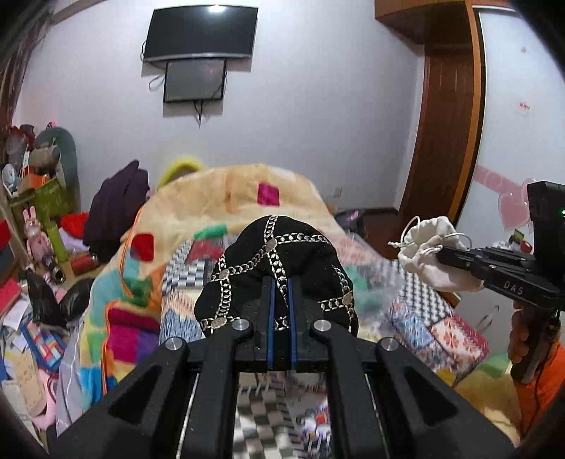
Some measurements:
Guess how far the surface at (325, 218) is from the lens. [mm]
819 millimeters
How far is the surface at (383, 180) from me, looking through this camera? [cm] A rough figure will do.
205 centimeters
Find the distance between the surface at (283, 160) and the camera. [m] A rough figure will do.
1.61 meters
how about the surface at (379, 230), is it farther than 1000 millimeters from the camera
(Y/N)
Y
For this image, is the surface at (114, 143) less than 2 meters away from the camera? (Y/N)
Y
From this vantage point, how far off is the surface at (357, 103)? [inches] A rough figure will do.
61 inches
